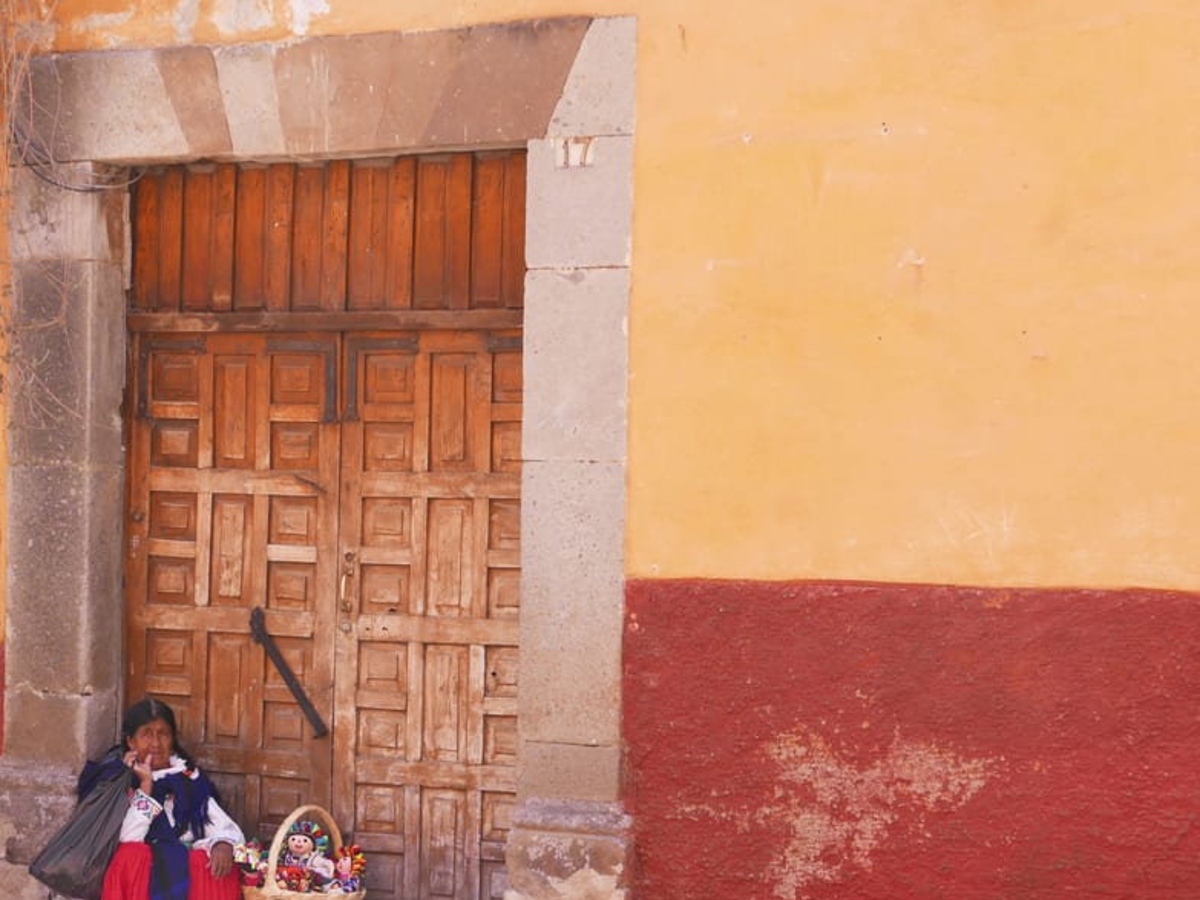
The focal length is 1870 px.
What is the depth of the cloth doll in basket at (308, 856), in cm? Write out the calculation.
Endpoints: (306, 820), (306, 892)
True size ~ 24.9 cm
Size in pixels = 892 - 820 = 72 px
Distance = focal length * true size / size in pixels = 1870 * 24.9 / 72 = 646.7 cm
